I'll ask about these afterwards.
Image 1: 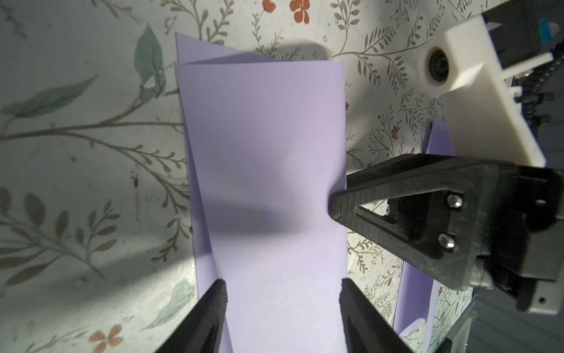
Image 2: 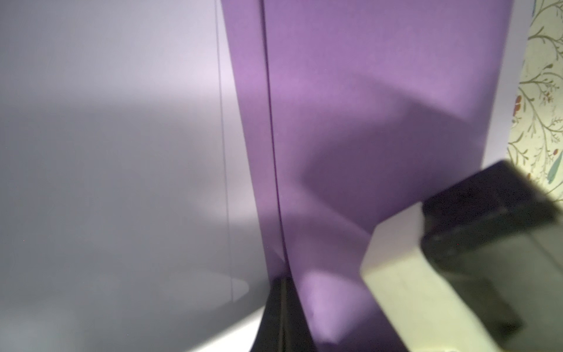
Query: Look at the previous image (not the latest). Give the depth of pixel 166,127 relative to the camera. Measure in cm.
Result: Roughly 9.3 centimeters
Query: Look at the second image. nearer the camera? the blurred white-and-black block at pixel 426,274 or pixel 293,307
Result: The blurred white-and-black block at pixel 426,274
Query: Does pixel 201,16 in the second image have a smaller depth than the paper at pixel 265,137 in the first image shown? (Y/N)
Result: Y
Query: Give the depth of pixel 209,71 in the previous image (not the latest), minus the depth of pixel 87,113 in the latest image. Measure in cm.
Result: 3.8 centimeters
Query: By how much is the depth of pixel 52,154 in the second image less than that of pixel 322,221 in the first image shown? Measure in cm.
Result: 6.8 centimeters
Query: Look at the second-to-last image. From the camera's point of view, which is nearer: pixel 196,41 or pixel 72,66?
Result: Pixel 72,66
